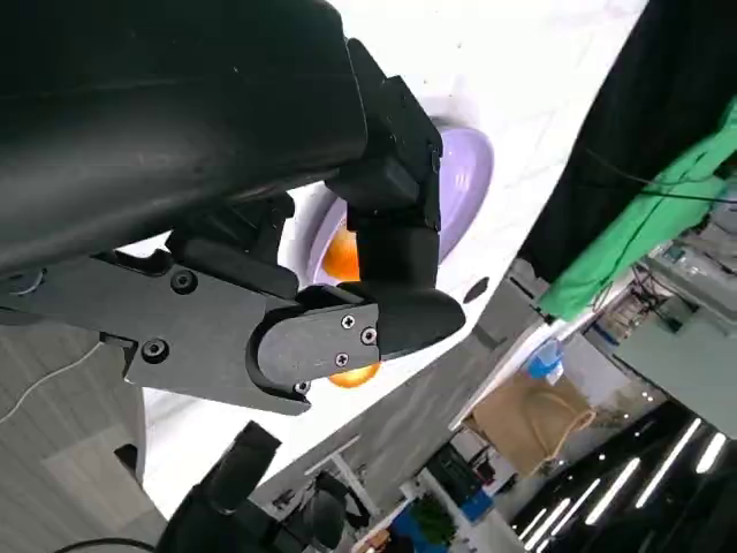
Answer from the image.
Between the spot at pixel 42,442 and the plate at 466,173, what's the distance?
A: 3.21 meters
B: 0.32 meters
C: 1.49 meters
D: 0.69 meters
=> C
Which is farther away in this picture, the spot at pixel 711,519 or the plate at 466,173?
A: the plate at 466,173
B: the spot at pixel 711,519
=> B
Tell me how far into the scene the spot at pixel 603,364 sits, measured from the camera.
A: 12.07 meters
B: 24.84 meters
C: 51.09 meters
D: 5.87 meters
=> D
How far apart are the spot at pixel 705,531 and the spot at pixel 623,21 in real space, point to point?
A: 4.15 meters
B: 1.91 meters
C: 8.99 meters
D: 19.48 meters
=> A
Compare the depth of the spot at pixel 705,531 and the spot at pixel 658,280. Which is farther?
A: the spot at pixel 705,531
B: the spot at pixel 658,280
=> A
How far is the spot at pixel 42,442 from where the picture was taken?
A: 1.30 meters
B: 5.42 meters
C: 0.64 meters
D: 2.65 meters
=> A
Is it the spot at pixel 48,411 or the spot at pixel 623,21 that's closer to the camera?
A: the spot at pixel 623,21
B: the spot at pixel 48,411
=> A
